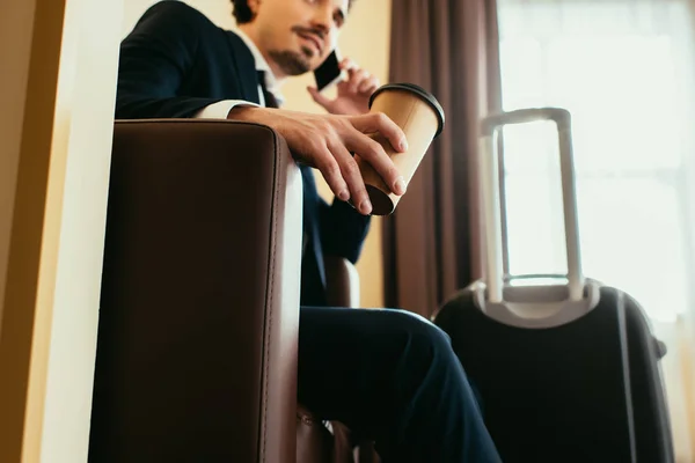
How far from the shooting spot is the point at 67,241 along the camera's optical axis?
0.50 m

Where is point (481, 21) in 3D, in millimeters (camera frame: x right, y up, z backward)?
(554, 871, -2609)

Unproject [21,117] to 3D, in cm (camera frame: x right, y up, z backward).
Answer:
(-25, 9, -49)

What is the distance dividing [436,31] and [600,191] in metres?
0.94

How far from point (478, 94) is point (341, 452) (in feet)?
6.02

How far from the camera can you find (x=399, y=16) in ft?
8.63

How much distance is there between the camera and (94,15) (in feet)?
1.79

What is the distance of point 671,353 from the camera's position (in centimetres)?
239

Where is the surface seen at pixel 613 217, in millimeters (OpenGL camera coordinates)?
(1060, 58, -2512)

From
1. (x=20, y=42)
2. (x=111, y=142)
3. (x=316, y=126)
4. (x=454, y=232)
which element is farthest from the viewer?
(x=454, y=232)

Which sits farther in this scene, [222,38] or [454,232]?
[454,232]

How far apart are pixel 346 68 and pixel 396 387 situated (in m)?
0.79

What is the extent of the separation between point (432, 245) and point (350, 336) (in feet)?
5.72

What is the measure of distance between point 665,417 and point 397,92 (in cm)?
88

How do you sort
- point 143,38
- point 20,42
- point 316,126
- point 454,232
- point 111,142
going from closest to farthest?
point 20,42
point 111,142
point 316,126
point 143,38
point 454,232

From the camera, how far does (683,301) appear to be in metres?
2.45

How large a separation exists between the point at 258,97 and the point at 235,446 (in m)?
0.77

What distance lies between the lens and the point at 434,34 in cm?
263

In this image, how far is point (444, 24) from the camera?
102 inches

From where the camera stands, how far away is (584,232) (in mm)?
2506

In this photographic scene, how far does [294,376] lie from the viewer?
25.2 inches

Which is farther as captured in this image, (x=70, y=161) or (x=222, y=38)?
(x=222, y=38)

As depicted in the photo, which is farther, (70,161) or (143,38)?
(143,38)
